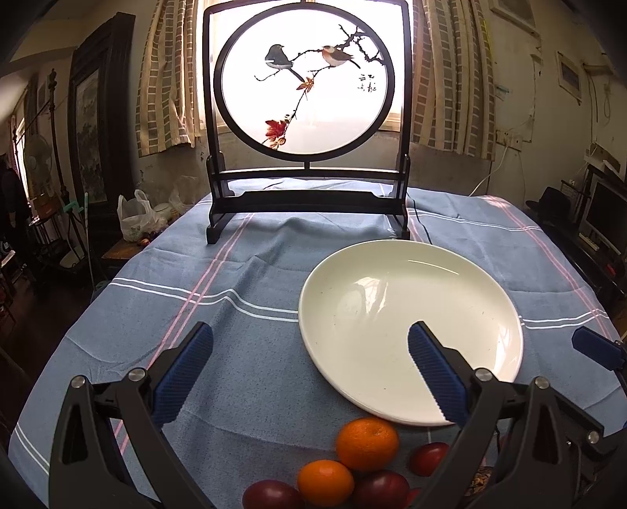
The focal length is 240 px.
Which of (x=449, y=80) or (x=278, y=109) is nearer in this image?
(x=278, y=109)

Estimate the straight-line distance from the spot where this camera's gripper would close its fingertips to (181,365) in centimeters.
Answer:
7.3

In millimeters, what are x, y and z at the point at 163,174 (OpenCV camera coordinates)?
(-852, -481, 1152)

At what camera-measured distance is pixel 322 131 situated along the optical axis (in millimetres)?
363

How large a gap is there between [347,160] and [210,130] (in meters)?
0.791

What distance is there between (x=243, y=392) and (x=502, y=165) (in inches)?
53.53

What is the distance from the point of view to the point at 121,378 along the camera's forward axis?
0.172m

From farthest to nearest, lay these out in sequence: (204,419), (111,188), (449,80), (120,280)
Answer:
1. (111,188)
2. (449,80)
3. (120,280)
4. (204,419)

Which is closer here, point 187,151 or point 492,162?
point 492,162

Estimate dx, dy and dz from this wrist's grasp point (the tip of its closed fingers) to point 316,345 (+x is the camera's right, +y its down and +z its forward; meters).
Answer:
(0.006, 0.042, 0.072)

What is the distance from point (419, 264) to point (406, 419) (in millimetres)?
227

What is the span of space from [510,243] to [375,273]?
354 mm

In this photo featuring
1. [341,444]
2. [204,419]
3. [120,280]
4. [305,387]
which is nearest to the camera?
[341,444]

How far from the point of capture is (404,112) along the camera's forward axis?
1.062 feet

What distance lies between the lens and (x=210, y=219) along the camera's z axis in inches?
15.89

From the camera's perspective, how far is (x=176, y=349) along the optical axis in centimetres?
8.1

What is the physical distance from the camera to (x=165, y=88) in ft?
2.461

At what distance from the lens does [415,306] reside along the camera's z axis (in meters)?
0.262

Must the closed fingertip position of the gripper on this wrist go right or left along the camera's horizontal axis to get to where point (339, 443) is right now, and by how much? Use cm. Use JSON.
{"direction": "right", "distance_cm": 2.0}

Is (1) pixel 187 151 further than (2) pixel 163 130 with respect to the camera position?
Yes

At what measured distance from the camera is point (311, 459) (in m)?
0.135

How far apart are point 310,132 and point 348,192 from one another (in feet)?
0.422

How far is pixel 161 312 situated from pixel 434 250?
377 millimetres

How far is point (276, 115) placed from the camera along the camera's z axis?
0.345m

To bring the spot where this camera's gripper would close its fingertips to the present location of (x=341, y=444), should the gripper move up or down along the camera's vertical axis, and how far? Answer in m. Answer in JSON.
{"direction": "down", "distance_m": 0.091}

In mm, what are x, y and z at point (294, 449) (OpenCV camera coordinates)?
(-12, 148, 142)

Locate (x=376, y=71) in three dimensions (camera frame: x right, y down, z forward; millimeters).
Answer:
(111, -310, 302)
